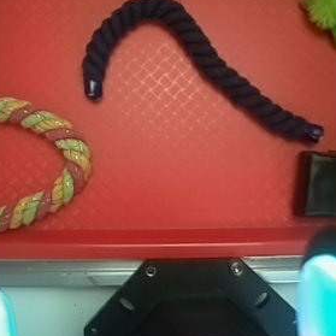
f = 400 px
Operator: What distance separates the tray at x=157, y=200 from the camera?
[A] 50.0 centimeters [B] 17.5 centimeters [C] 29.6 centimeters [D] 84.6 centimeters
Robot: [C]
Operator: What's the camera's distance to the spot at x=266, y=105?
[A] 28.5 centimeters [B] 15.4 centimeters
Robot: [A]
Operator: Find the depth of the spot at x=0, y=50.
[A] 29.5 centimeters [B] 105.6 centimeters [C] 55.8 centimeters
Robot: [A]
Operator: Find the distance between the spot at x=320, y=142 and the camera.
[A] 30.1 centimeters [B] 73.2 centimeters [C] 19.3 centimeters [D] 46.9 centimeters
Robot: [A]
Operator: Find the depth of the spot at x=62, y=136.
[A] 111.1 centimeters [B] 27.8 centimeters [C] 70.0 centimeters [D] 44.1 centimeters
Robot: [B]
